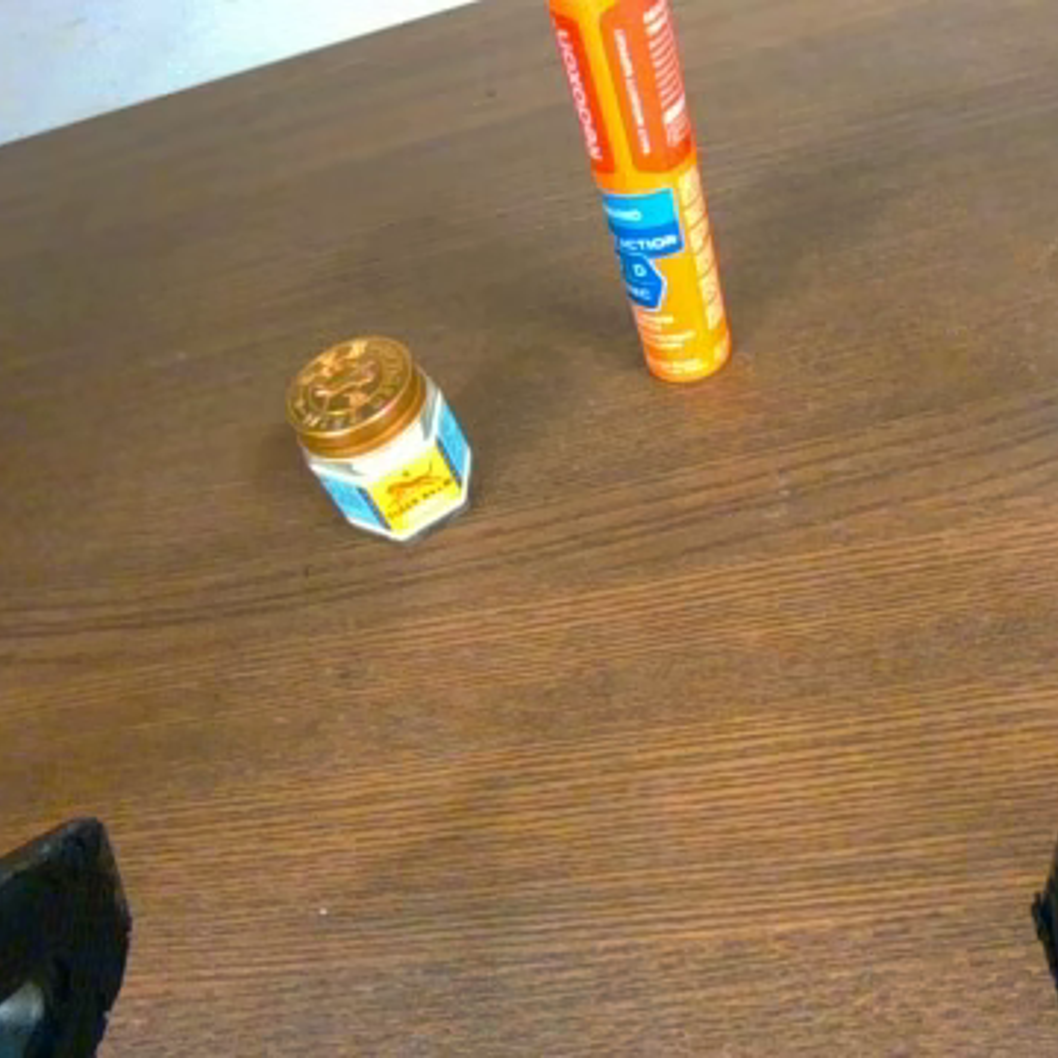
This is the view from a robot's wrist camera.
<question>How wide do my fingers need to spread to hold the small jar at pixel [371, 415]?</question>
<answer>Approximately 4.2 centimeters</answer>
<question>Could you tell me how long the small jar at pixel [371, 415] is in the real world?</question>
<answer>Approximately 5.9 centimeters</answer>
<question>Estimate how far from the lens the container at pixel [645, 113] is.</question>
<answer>Approximately 23.6 centimeters</answer>
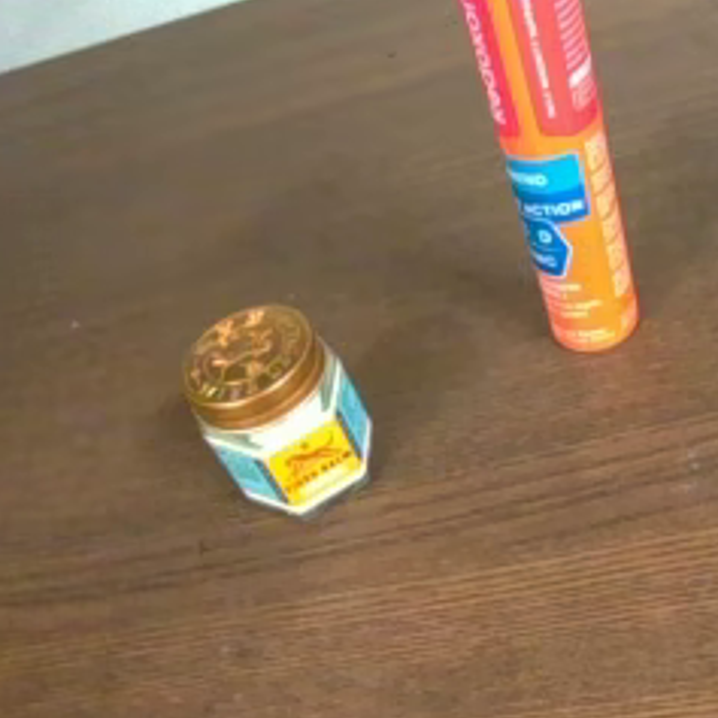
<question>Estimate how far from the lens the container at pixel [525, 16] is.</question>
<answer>Approximately 22.5 centimeters</answer>
